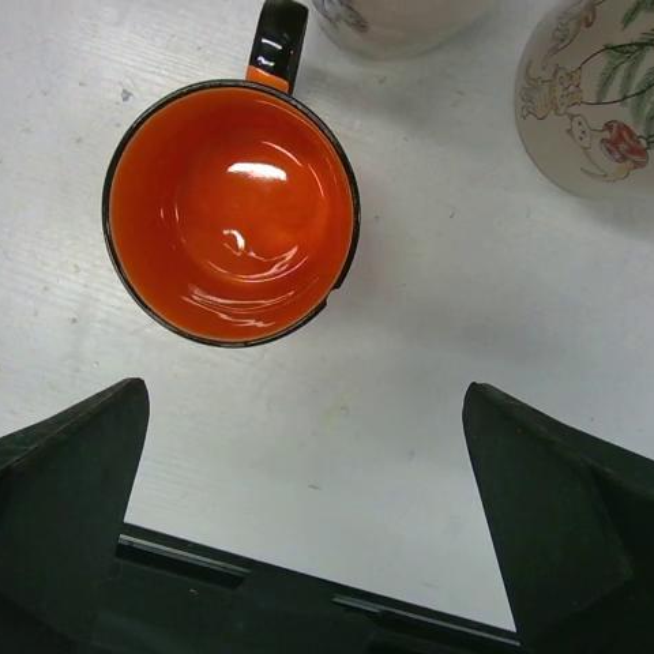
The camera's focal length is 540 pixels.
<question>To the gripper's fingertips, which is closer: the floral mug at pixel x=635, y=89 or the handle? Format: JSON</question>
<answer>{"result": "handle"}</answer>
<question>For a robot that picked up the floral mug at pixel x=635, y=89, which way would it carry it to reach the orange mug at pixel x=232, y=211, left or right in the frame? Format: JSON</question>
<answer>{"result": "left"}</answer>
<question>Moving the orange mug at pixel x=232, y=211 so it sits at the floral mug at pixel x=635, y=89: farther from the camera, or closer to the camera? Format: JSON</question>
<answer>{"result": "closer"}</answer>
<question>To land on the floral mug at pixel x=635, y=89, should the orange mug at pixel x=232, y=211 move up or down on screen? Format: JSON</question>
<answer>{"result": "up"}</answer>
